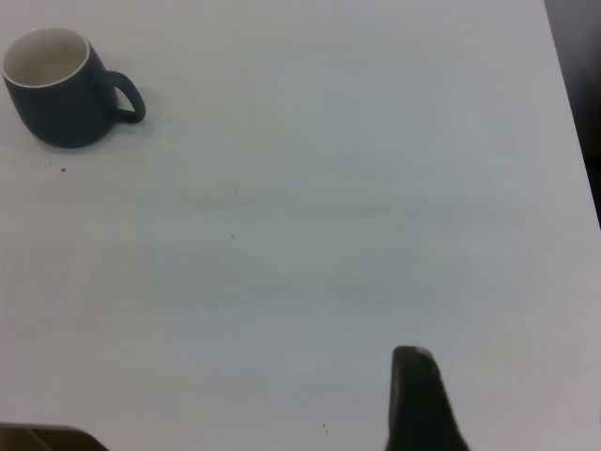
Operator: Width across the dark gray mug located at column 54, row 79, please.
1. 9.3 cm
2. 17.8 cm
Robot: 1.
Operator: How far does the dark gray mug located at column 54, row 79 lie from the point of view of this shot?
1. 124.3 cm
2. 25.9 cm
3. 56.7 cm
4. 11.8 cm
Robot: 3.
